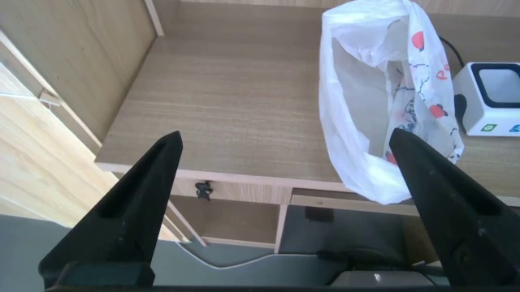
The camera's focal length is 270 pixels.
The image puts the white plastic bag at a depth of 507 millimeters.
